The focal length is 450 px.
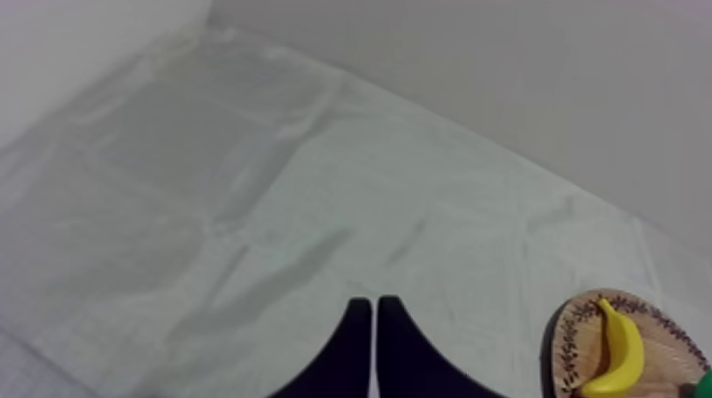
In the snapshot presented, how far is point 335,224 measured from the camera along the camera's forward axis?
1.393ft

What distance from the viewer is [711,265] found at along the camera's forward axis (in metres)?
0.659

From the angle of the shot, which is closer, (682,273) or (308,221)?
(308,221)

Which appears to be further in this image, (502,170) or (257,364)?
(502,170)

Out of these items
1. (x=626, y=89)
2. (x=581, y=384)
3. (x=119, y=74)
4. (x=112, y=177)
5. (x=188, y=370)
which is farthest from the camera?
(x=626, y=89)

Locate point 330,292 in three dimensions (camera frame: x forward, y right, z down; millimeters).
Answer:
(361, -20, 76)

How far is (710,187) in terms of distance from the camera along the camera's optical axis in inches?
24.11

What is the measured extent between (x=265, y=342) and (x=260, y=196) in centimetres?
15.9

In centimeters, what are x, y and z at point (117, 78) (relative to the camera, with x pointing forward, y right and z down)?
(48.7, -29.5, -14.9)

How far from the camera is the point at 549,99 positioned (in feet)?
2.037

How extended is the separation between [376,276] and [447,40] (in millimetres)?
394

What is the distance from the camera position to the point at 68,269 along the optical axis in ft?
0.965

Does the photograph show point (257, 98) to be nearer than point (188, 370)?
No

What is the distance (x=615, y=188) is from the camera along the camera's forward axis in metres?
0.656

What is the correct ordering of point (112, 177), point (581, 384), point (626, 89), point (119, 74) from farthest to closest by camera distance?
1. point (626, 89)
2. point (119, 74)
3. point (112, 177)
4. point (581, 384)

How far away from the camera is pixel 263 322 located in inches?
12.61

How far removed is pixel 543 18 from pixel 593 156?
0.233m

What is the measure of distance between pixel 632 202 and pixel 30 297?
2.662ft

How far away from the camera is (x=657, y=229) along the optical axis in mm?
661

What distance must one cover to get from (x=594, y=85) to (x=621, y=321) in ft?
1.204

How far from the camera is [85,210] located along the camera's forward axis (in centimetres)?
34.1

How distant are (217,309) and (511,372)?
0.247 meters

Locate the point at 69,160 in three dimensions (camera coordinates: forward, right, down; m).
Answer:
(0.376, -0.280, -0.038)
